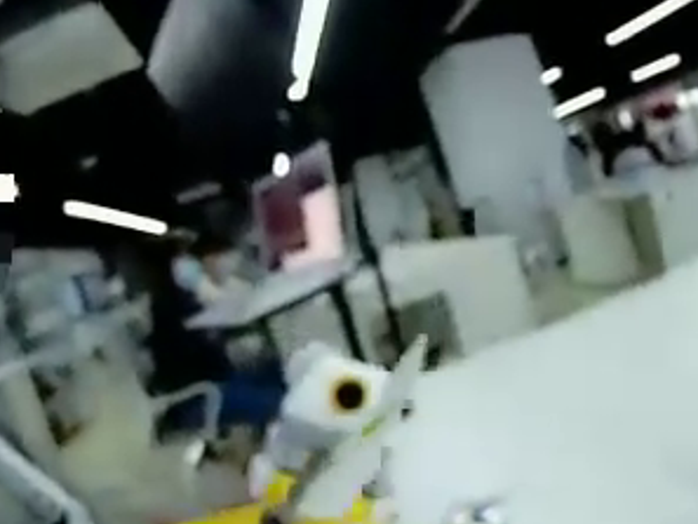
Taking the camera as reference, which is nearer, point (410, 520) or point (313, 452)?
point (313, 452)

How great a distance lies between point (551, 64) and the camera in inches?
179.95

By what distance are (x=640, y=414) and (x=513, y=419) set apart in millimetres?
150

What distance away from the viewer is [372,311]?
2106 mm

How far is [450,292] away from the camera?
7.317ft

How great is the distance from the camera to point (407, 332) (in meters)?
2.195

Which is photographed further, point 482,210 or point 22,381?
point 482,210

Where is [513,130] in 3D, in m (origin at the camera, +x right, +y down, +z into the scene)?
(1.562, -1.238, 4.413)

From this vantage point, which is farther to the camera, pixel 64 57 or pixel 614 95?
pixel 614 95

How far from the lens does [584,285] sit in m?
3.532

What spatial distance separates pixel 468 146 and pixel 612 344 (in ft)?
13.433

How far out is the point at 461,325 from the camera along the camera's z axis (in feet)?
7.308

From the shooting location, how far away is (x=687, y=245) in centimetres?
258.6

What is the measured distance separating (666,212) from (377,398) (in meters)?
3.151

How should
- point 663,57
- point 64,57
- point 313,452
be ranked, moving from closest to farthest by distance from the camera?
point 313,452 < point 64,57 < point 663,57

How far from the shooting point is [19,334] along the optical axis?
3734 mm

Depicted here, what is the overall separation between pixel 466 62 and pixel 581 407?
4617 mm

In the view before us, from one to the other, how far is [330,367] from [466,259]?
2.015 meters

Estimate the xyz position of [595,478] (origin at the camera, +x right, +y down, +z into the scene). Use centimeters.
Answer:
(21.5, 17.5, 35.6)

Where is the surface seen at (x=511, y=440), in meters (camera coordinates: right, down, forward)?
(0.173, 0.181, 0.477)

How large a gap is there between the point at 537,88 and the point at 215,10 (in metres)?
4.277

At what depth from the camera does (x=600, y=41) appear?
4252 millimetres

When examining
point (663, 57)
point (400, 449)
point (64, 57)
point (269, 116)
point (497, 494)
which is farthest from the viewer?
point (663, 57)
